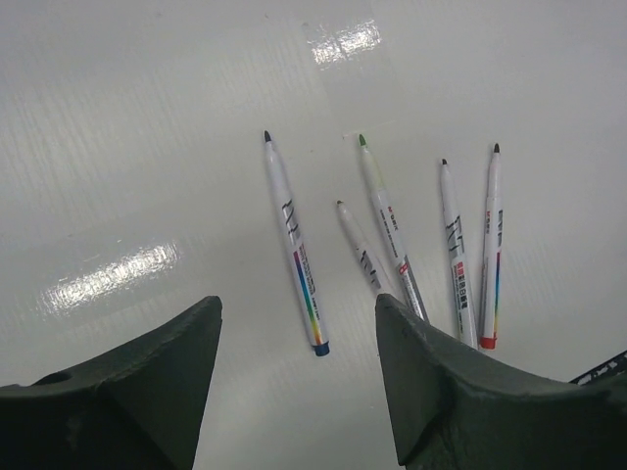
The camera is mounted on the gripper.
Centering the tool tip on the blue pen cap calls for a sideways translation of 0.010 m to the right.
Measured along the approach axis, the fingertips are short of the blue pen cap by 0.022 m.
